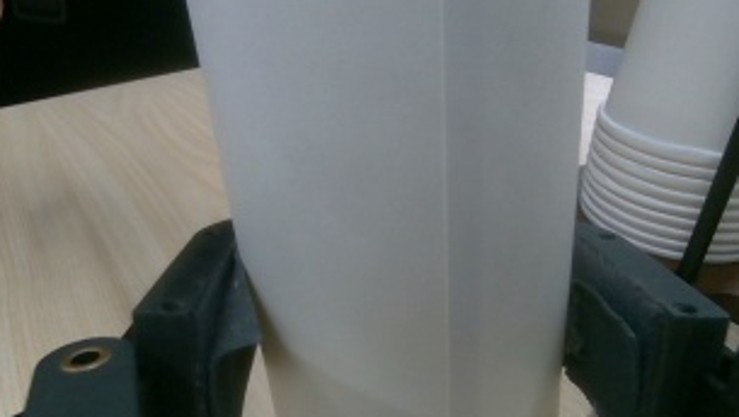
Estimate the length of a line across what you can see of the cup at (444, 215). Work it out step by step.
Actual size ~ 4.4 cm
Edges: (233, 215), (573, 215)
Apparent size = 573 - 233 = 340 px
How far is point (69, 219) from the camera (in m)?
0.271
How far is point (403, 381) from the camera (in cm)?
6.4
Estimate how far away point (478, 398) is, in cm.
6.6
